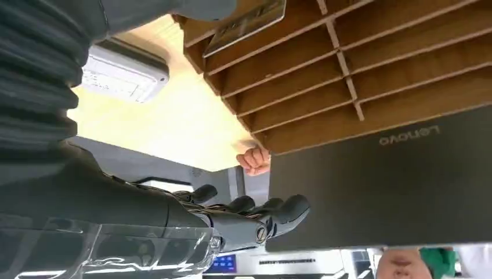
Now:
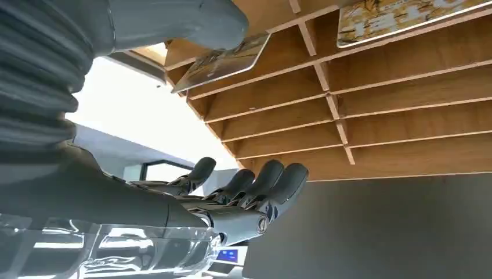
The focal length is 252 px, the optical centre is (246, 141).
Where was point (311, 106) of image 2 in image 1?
[321, 67]
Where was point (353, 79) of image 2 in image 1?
[359, 33]
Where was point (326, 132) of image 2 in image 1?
[335, 93]
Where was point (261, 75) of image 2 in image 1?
[278, 38]
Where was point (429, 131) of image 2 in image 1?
[427, 74]
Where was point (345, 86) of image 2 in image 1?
[353, 40]
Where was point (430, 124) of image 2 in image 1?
[427, 68]
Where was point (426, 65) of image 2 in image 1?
[422, 10]
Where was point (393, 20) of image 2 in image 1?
out of view
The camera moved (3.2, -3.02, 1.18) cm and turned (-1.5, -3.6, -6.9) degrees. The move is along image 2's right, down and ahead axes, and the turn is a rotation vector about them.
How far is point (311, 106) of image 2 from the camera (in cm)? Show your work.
In image 1: (321, 67)
Lens distortion: small
Corrected for the turn = (321, 67) rotated by (1.5, 3.6, 6.9) degrees = (348, 69)
Shift in x = 348 − 311 = 37 px
Pixels from centre = 348 − 246 = 102 px
Depth = (focal length × move right − pixels from centre × move ahead) ÷ shift = (252 × 3.2 − 102 × 1.18) ÷ 37 = (806.4 − 120.36) ÷ 37 = 686.04 ÷ 37 = 18.5 cm
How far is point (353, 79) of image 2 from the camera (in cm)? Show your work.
In image 1: (359, 33)
Lens distortion: small
Corrected for the turn = (359, 33) rotated by (1.5, 3.6, 6.9) degrees = (393, 37)
Shift in y = 37 − 79 = -42 px
Pixels from centre = 37 − 141 = -104 px
Depth = (focal length × move down − pixels from centre × move ahead) ÷ shift = (252 × (-3.02) − (-104) × 1.18) ÷ (-42) = (-761.04 − (-122.72)) ÷ (-42) = -638.32 ÷ (-42) = 15.2 cm
